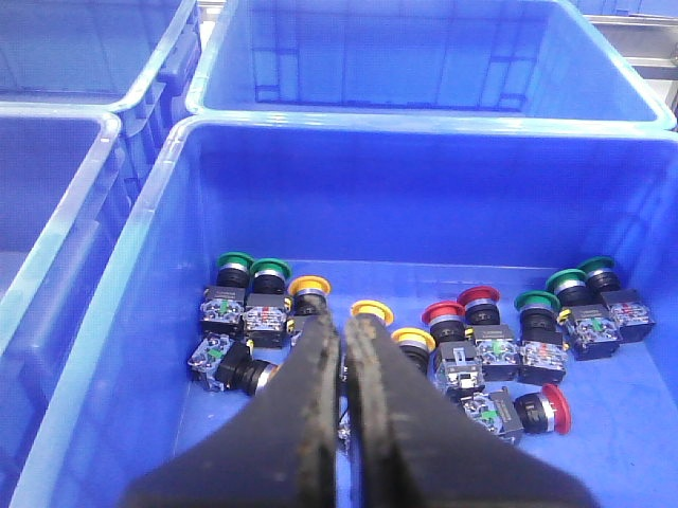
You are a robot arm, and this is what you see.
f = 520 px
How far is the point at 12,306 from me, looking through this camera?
0.278 m

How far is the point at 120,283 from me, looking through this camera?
0.294 m

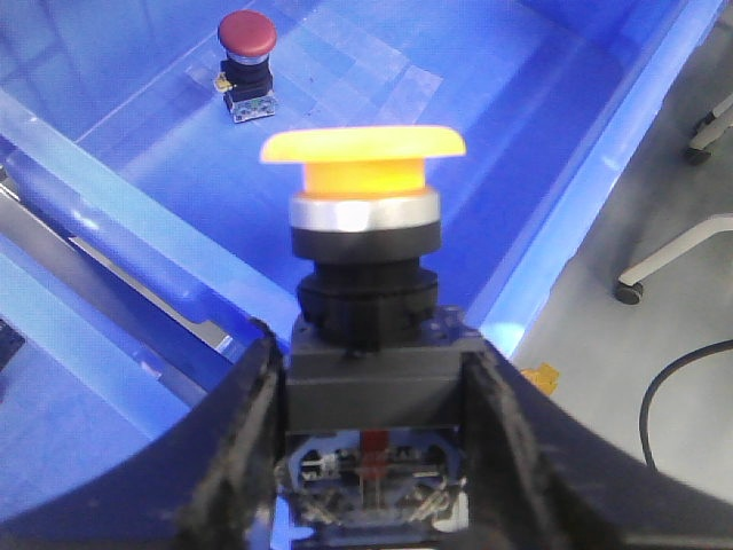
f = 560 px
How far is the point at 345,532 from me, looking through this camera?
0.110 m

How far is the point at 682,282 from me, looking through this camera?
1.362 m

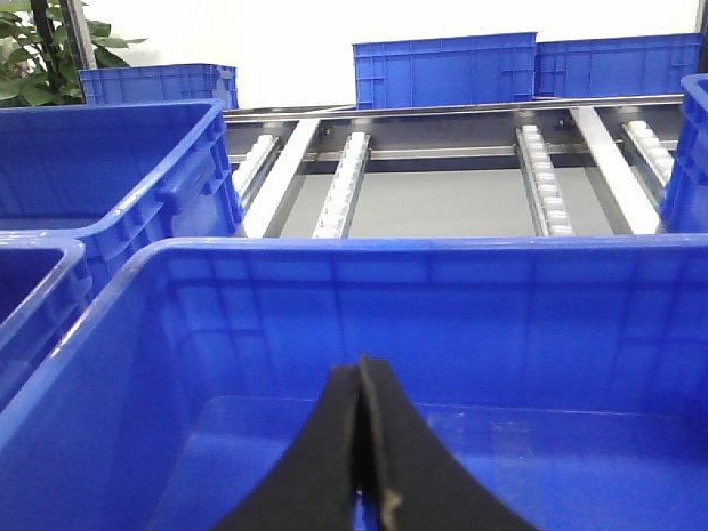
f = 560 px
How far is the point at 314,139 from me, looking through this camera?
0.944 m

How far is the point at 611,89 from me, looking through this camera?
1.433 m

